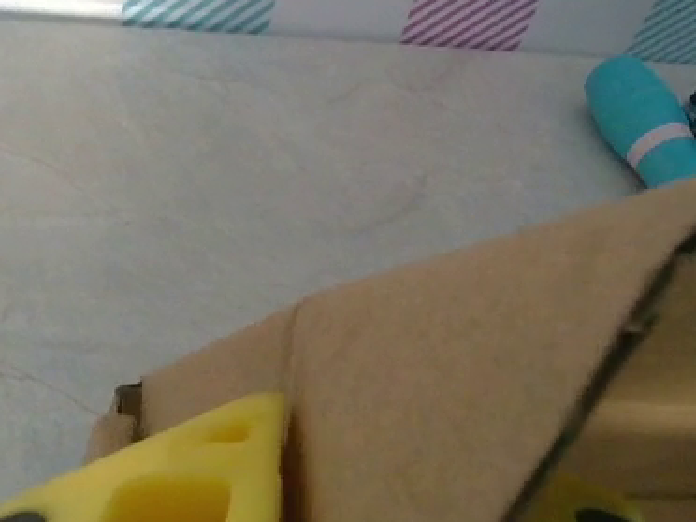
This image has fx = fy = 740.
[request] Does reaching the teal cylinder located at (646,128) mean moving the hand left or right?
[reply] right
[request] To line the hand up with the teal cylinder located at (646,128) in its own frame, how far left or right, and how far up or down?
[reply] right by 0.192m; down by 0.091m
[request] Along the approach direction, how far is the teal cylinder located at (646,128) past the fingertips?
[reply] 0.309m
